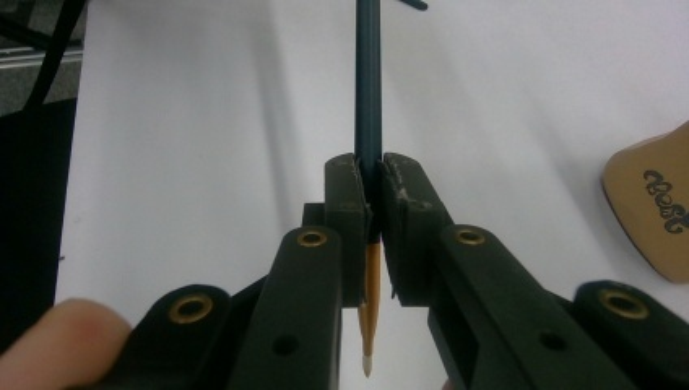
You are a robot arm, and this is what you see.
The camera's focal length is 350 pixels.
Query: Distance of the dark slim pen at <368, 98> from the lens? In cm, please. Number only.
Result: 10.9
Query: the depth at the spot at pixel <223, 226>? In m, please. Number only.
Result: 0.181
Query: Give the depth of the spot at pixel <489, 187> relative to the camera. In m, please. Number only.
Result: 0.204
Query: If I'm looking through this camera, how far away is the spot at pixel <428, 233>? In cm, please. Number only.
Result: 7.9
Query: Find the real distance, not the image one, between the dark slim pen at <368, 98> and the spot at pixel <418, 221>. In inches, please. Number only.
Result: 1.9
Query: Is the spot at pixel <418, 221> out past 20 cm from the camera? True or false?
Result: false
